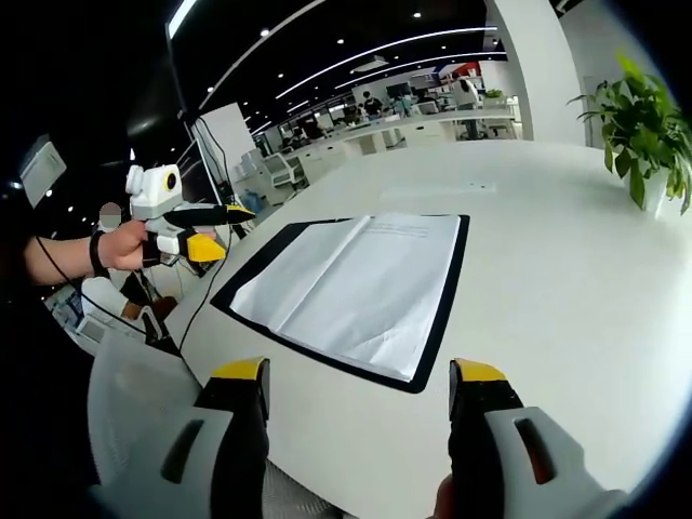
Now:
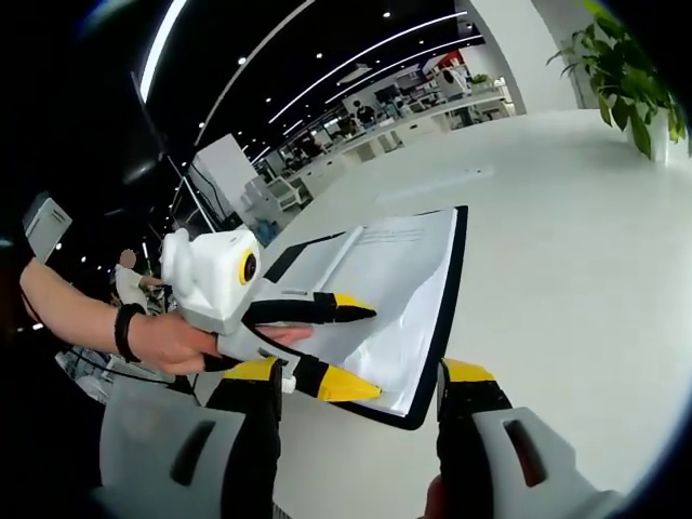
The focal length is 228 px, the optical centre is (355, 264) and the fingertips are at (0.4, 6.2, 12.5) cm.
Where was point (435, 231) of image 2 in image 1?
[439, 233]
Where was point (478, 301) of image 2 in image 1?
[471, 299]
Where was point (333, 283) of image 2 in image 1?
[341, 264]
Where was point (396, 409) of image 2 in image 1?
[400, 375]
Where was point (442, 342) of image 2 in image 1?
[441, 328]
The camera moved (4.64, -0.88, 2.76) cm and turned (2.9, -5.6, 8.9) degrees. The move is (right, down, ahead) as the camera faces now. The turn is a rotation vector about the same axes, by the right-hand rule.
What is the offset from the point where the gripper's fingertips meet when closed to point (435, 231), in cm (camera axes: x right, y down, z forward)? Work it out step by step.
Same point in image 1: (439, 233)
Lens distortion: too large to triangulate
Depth ≈ 31.2 cm
Right of the camera ≈ 11.5 cm
Down from the camera ≈ -4.7 cm
From the fingertips = (right, down, depth) - fingertips = (11.5, -4.7, 31.2) - (0.4, 6.2, 12.5) = (11.1, -10.9, 18.7) cm
Between the fingers? no
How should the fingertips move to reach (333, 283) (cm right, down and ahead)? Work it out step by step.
Same point in image 1: (341, 264)
Lens distortion: small
Without the rotation = (341, 264) rotated by (-2.9, 5.6, -8.9) degrees = (364, 276)
Disparity in x = 364 - 333 = 31 px
Pixels from centre = 364 - 355 = 9 px
Depth = (focal length * move right - pixels from centre * move ahead) / disparity = (228 * 4.64 - 9 * 2.76) / 31 = (1057.92 - 24.84) / 31 = 1033.08 / 31 = 33.3 cm
Right of the camera = (x - centre x) * depth / focal length = (333 - 355) * 33.3 / 228 = -3.2 cm
Down from the camera = (y - centre y) * depth / focal length = (283 - 264) * 33.3 / 228 = 2.8 cm
From the fingertips = (right, down, depth) - fingertips = (-3.2, 2.8, 33.3) - (0.4, 6.2, 12.5) = (-3.6, -3.4, 20.8) cm
Between the fingers? no
